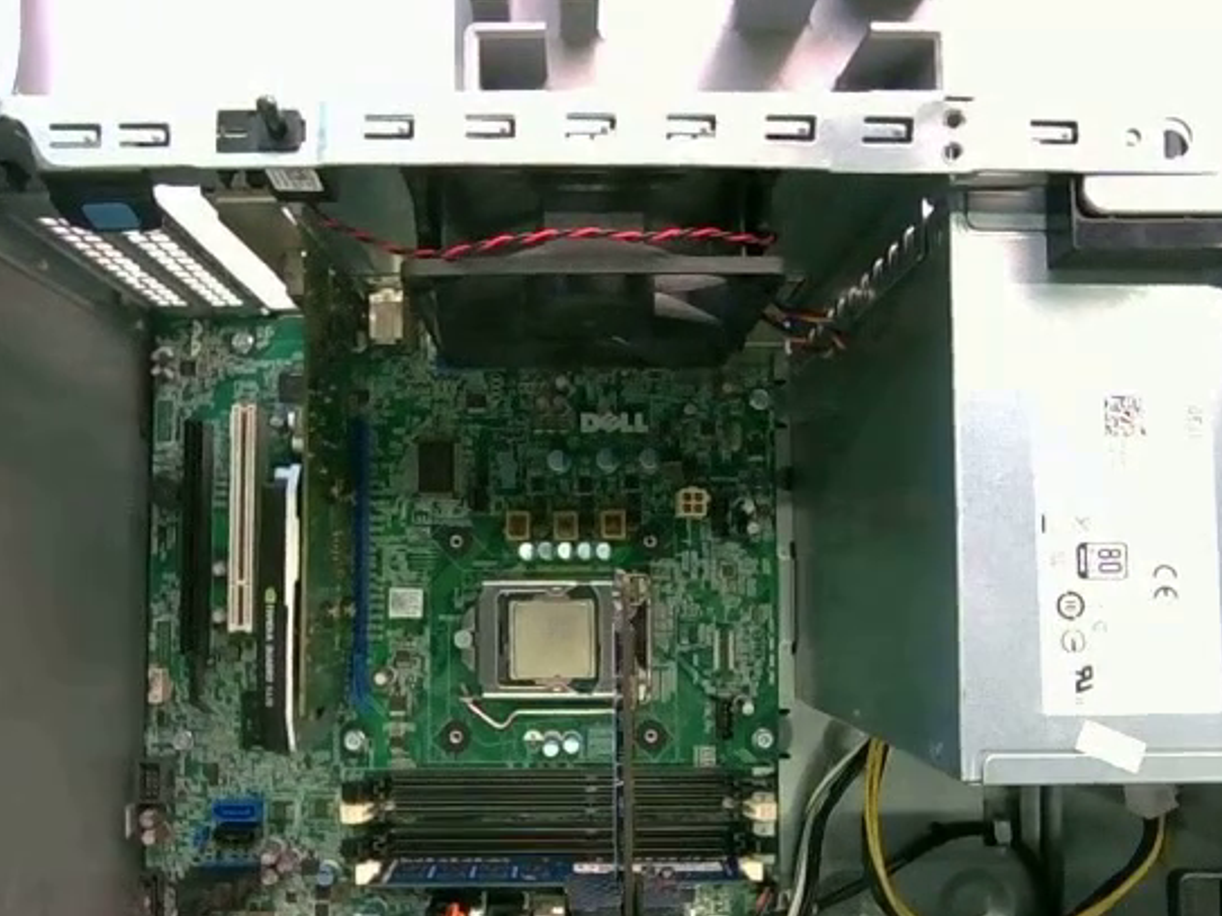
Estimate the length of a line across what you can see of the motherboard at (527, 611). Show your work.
Physical span ≈ 24.1 cm
Edges: (151, 611), (777, 611)
Span in the image = 777 - 151 = 626 px
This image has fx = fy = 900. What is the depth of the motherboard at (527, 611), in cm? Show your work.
Distance from the camera = focal length · physical span / span in the image = 900 · 24.1 / 626 = 34.6 cm
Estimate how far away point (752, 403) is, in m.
0.35
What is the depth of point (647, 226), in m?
0.21
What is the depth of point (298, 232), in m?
0.27
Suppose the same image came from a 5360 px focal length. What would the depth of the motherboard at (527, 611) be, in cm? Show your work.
Distance from the camera = focal length · physical span / span in the image = 5360 · 24.1 / 626 = 206.4 cm
